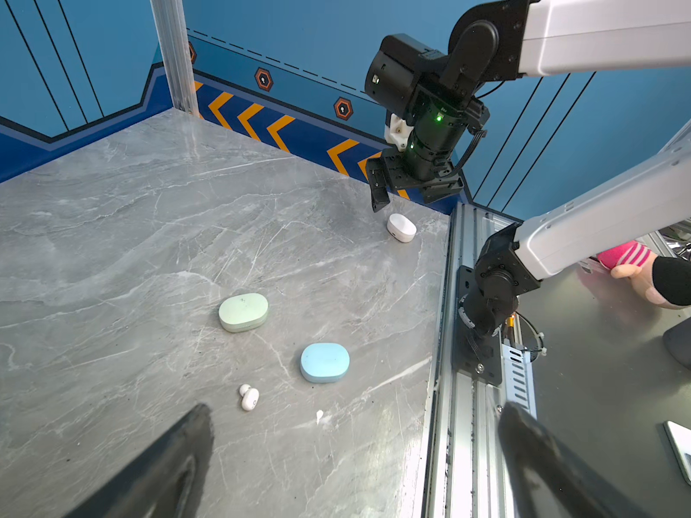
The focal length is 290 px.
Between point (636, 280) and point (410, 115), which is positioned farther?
point (636, 280)

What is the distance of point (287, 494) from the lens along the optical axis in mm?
288

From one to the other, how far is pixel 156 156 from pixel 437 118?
0.542m

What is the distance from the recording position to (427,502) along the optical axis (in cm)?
30.6

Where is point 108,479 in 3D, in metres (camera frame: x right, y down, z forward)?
(-0.213, 0.186, 0.273)

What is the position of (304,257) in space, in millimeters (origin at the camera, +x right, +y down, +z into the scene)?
(-67, -4, 485)

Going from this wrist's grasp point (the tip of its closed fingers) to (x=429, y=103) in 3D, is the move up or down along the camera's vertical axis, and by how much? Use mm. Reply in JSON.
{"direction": "up", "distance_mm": 210}

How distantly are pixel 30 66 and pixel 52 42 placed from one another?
0.053 meters

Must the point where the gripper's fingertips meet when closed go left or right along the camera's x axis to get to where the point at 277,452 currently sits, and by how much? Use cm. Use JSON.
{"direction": "left", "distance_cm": 7.3}

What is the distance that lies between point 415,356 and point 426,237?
249 millimetres

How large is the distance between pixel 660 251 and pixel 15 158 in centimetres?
139.4

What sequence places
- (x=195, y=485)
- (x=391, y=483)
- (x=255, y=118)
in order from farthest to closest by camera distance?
(x=255, y=118)
(x=391, y=483)
(x=195, y=485)

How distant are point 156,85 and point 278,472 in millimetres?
793

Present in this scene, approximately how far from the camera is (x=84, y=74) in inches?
21.56

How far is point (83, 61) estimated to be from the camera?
53.8 centimetres

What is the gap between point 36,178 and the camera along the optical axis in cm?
48.8

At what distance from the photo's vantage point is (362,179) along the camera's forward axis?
0.733 metres

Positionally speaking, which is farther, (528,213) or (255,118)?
(255,118)

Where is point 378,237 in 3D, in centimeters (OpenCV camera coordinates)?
(6.4, -4.0, 55.2)

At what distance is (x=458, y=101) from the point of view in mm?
302

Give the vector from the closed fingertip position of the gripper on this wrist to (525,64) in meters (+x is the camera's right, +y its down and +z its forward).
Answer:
(0.157, -0.211, 0.153)

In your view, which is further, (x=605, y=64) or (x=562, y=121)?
(x=562, y=121)

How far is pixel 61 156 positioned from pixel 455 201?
803mm

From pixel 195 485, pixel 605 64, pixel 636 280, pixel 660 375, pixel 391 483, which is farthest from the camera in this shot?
pixel 636 280

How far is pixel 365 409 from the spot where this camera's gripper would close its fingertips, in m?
0.282

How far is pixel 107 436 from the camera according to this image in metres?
0.292

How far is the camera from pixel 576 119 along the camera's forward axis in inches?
20.28
